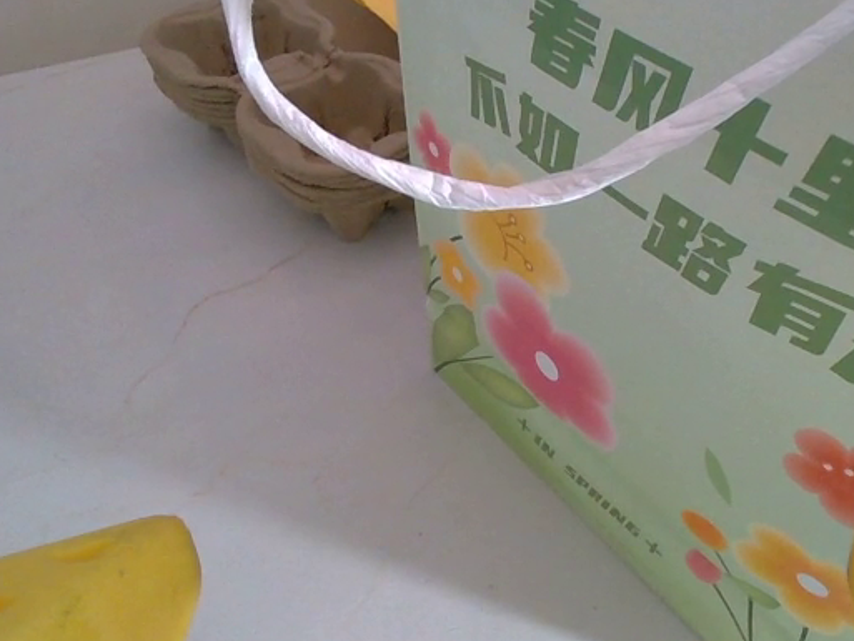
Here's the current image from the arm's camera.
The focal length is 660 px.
Per the wrist feed, pointing the jaws at the white handle @ (766, 74) needs a move up.
With the gripper as reference, the white handle @ (766, 74) sits to the right.
In the wrist camera view, aligning the jaws with the bag @ (763, 343) takes a move of 5.3 cm right and 0.3 cm up.
Depth-wise, along the approach, the white handle @ (766, 74) lies in front of the fingers by 2.1 cm.
